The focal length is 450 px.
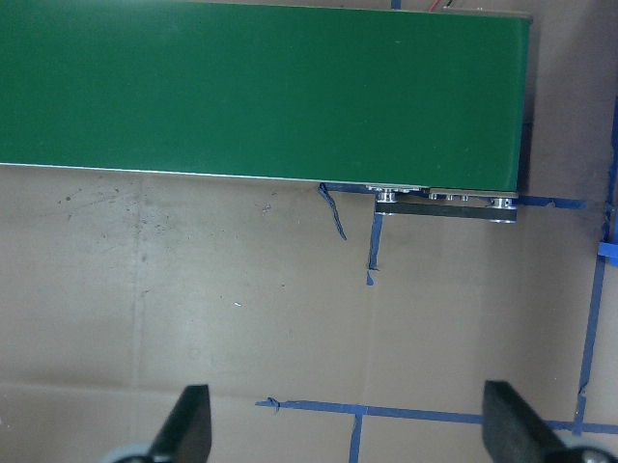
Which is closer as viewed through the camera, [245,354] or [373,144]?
[373,144]

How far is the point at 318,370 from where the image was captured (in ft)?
1.602

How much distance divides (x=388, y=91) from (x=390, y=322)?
0.783 feet

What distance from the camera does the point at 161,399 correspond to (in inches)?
19.46

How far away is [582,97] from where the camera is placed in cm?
46.0

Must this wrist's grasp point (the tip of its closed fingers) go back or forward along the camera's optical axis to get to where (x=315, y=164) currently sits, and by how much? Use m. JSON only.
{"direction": "forward", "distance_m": 0.240}

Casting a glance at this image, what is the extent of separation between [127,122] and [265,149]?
125 millimetres

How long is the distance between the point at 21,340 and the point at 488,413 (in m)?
0.517

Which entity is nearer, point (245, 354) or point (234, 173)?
point (234, 173)

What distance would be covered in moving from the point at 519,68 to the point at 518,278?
8.37 inches

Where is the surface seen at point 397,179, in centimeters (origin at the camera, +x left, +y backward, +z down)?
(-7.7, -39.9, -4.6)

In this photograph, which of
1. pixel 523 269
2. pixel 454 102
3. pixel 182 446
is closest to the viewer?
pixel 182 446

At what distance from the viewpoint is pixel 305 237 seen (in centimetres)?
47.7

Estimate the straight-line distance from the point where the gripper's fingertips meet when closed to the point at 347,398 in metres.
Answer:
0.354

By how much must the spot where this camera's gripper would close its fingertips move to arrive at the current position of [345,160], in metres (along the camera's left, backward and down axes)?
(-0.019, -0.239, -0.121)

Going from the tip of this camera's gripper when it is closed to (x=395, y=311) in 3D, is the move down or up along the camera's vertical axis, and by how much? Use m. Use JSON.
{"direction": "down", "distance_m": 0.028}

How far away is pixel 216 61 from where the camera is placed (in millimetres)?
397

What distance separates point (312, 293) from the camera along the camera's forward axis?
0.482 meters

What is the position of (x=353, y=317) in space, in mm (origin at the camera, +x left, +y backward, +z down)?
(-46, -483, 93)

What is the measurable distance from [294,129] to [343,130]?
0.044 m

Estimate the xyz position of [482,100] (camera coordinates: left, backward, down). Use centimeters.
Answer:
(-15.1, -39.5, -11.5)

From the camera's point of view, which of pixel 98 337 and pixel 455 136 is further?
pixel 98 337

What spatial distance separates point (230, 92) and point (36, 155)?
18.6 centimetres

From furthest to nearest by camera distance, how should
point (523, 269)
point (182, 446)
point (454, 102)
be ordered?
point (523, 269), point (454, 102), point (182, 446)

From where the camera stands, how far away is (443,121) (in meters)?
0.396

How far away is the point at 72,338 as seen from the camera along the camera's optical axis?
0.491 m

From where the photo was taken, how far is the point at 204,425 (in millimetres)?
139
